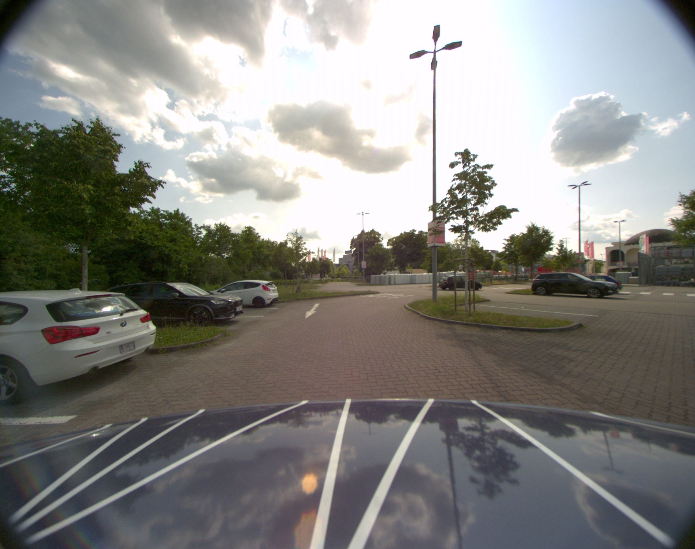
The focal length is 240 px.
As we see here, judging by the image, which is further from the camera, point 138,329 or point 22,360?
point 138,329

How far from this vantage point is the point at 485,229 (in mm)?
7749

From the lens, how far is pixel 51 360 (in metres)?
3.13

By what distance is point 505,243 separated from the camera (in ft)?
134

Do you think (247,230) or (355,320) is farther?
(247,230)

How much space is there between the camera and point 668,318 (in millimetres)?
8672

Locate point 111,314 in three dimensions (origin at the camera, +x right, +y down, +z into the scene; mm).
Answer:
(-4197, 658, 4324)

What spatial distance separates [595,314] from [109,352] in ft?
48.7

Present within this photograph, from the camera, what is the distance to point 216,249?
41.6m

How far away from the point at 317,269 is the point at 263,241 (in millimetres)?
16609

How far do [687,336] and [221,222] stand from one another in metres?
54.3

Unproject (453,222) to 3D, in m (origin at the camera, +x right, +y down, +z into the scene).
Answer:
(3.82, -1.99, 8.88)

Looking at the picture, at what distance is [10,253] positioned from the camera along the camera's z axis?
375 inches

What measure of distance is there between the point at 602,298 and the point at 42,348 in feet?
77.6

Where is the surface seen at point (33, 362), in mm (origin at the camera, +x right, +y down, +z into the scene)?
(-3975, 1067, 3073)

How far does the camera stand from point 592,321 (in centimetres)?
839

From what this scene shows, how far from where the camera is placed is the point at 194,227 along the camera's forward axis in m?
35.0

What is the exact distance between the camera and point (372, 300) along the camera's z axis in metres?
15.7

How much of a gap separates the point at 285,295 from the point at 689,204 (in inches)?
3444

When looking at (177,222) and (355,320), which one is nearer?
(355,320)

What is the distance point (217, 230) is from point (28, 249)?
38104 mm

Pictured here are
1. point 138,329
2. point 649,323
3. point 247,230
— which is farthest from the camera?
point 247,230

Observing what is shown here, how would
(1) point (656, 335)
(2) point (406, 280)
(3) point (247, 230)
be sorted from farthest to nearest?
(3) point (247, 230) → (2) point (406, 280) → (1) point (656, 335)
